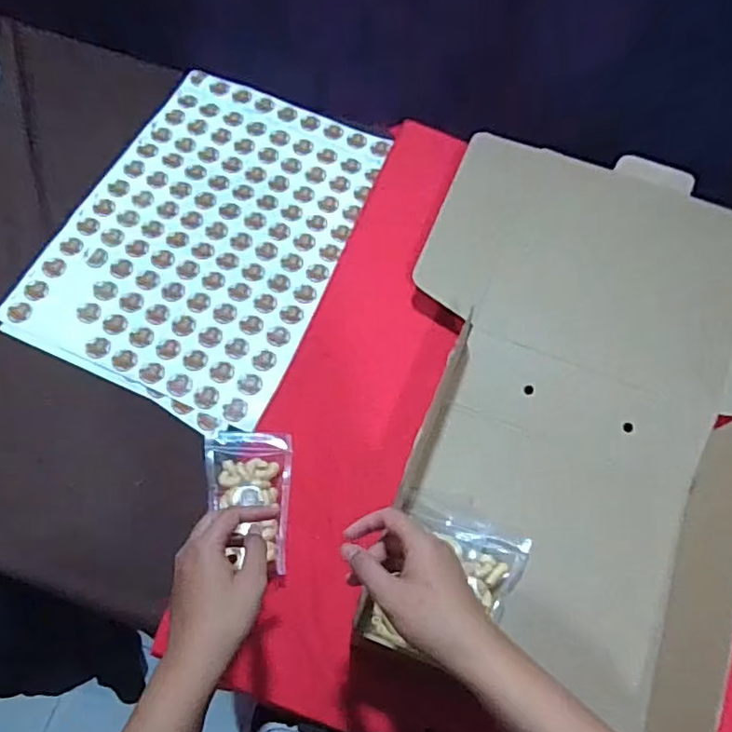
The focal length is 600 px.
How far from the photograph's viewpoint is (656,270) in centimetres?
83.2

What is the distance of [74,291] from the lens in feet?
2.568

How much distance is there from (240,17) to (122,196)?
1.102 ft

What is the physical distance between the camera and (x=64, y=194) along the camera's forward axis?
0.882 metres

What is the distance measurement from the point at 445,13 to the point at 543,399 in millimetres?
490

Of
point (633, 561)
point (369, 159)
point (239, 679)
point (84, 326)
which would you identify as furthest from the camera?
point (369, 159)

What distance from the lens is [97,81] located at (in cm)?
102.8

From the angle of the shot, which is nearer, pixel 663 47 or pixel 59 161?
pixel 663 47

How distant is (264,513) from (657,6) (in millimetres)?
724

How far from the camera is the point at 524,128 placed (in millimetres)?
873

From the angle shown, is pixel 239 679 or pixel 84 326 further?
pixel 84 326

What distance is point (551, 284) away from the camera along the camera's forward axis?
0.799 metres

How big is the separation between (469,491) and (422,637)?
32.5 cm

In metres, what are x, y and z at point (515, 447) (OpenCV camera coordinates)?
(0.173, 0.104, 0.712)

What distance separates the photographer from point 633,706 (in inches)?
22.13

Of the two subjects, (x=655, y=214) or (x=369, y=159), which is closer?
(x=655, y=214)

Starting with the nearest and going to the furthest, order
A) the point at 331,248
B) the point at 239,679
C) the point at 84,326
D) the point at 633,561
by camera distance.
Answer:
the point at 239,679 < the point at 633,561 < the point at 84,326 < the point at 331,248

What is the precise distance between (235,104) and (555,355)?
0.627 m

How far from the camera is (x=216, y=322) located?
2.568 feet

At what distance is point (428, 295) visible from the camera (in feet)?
2.574

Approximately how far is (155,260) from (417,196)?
37.1cm

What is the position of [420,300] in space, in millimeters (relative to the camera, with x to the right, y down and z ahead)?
(64, -74, 789)

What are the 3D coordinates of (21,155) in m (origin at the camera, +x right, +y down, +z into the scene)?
(-0.496, -0.290, 0.879)
